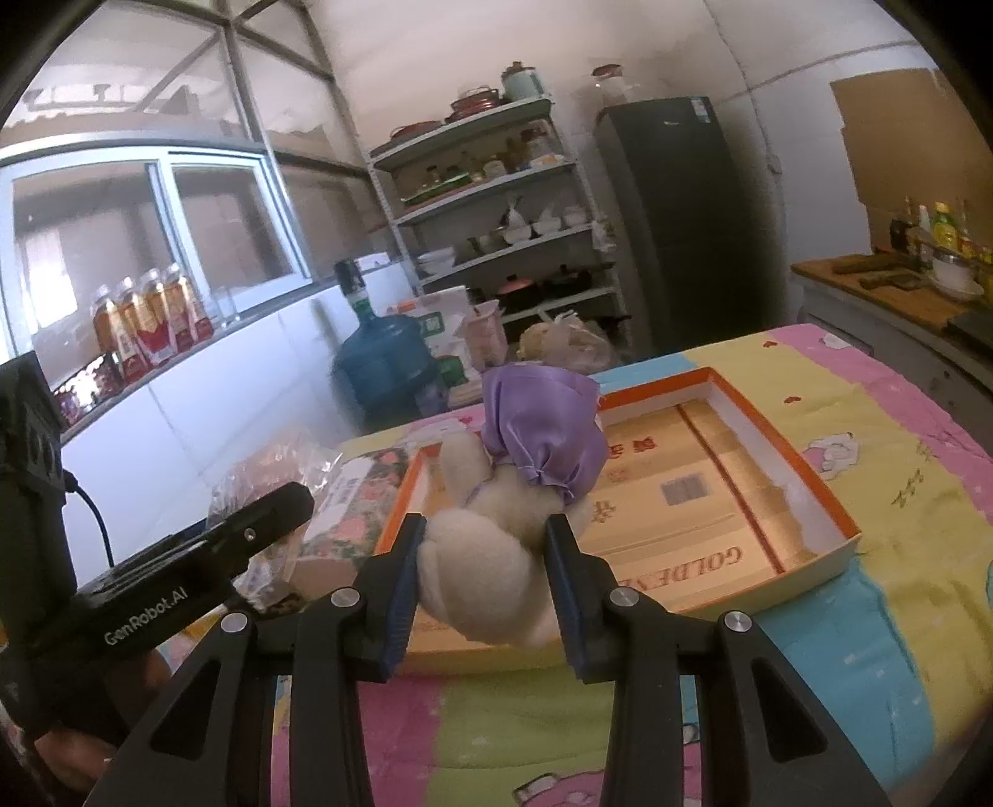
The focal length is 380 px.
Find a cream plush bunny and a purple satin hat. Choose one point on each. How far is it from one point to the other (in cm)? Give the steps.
Cream plush bunny: pixel (481, 567), depth ≈ 10.0 cm
Purple satin hat: pixel (539, 427), depth ≈ 11.8 cm
Offset in the image plane ≈ 4.2 cm
Depth offset = 11.8 - 10.0 = 1.8 cm
Total distance = √(offset in the image plane² + depth offset²) = √(4.2² + 1.8²) = 4.6 cm
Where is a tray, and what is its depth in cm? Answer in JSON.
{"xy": [712, 516], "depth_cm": 21.3}
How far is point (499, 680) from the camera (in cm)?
17.5
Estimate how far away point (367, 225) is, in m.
1.972
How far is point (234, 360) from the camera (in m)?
0.675
